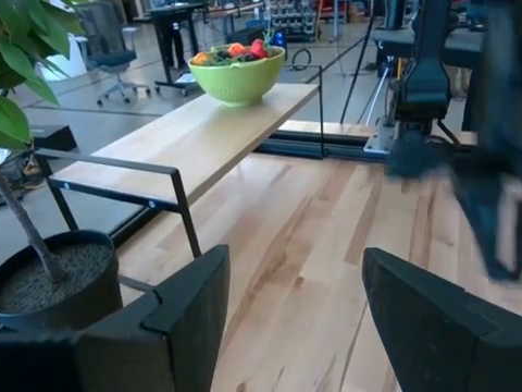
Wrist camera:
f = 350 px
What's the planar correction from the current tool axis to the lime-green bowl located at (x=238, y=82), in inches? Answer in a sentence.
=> Aligning the claw with the lime-green bowl located at (x=238, y=82) in gripper coordinates takes 1.9in to the left and 1.6in up.
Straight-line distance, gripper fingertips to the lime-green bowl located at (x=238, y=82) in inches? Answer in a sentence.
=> The straight-line distance between the gripper tips and the lime-green bowl located at (x=238, y=82) is 17.2in.
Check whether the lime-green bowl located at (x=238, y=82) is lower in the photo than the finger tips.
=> No.
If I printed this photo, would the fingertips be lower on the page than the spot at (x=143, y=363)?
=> No.
